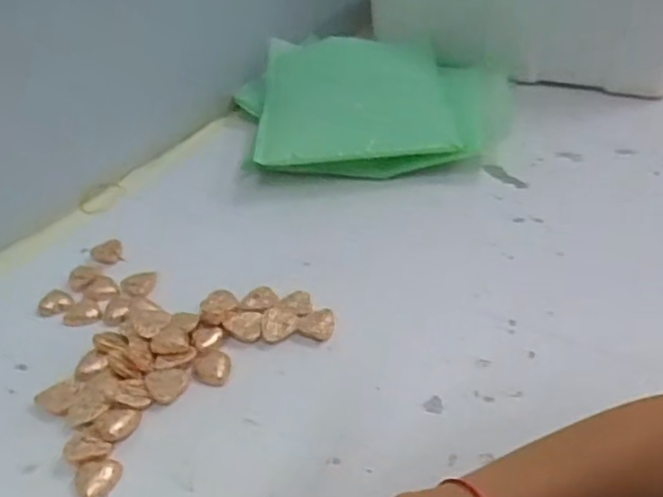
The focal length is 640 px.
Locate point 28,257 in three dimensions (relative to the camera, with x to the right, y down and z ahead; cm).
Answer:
(-35.0, 1.1, 74.1)

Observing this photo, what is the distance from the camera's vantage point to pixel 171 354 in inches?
20.95

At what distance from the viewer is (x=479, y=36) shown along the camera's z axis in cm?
105.0

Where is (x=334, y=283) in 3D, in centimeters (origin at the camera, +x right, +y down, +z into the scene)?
(0.3, 3.2, 58.2)

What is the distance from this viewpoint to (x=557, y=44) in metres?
1.045

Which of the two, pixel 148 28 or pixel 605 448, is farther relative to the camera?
pixel 148 28

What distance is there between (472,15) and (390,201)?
18.81 inches

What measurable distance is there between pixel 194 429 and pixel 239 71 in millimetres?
962

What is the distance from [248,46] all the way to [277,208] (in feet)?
2.089

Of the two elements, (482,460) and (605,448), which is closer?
(605,448)

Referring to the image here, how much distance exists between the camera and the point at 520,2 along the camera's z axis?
0.980 m

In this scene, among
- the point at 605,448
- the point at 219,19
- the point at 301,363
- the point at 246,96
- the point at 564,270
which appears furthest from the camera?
the point at 219,19

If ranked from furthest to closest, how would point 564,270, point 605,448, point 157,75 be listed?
point 157,75
point 564,270
point 605,448

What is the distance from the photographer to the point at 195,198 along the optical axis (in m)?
0.770

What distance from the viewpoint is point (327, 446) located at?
454 mm

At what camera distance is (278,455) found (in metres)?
0.454

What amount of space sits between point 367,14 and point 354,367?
0.770 meters

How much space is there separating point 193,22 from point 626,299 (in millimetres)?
984

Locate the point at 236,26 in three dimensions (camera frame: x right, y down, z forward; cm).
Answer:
(-17.9, -41.9, 121.5)

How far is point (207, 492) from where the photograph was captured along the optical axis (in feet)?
1.450

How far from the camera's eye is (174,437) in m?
0.476

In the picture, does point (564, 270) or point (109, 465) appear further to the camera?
point (564, 270)

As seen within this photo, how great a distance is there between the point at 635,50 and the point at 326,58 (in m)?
0.545
